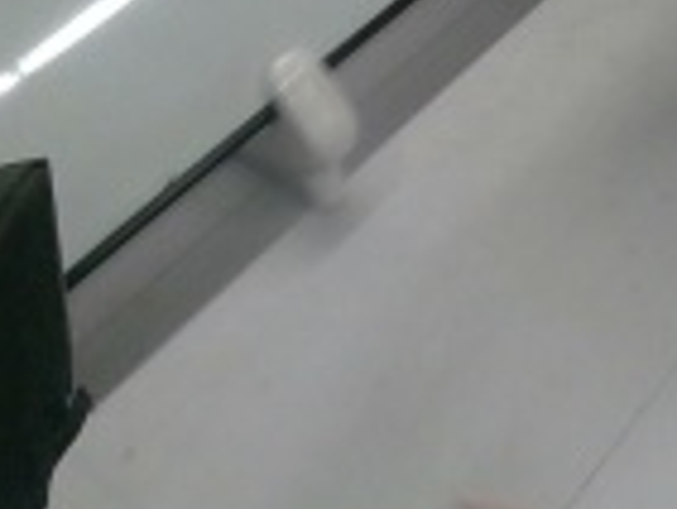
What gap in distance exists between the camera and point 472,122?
24.0 centimetres

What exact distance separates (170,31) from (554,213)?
8.9cm

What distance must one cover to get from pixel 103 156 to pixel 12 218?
0.291 ft

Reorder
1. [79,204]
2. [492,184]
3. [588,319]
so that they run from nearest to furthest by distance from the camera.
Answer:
[79,204], [588,319], [492,184]

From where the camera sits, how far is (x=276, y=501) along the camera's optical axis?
183 millimetres

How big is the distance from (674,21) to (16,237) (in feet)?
0.683

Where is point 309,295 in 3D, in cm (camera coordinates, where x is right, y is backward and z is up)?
(-0.6, -21.0, -0.9)

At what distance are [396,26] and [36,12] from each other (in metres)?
0.105

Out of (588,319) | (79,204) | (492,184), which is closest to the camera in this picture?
(79,204)

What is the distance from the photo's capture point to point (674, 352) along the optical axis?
20.3cm

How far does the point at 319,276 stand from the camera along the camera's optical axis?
213 mm

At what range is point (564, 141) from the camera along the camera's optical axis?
0.237m

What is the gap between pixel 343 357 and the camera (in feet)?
0.661

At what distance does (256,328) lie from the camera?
205mm

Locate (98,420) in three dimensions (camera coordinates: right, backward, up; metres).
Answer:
(-0.045, -0.193, -0.031)

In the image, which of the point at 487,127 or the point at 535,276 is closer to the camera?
the point at 535,276

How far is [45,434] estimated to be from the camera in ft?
0.325

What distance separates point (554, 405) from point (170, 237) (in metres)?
0.086

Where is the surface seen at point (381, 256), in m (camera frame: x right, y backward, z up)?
(0.009, -0.216, -0.001)

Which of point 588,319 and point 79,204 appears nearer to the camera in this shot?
point 79,204

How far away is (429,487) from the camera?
185 mm

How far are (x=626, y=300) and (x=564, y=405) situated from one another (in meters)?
0.029
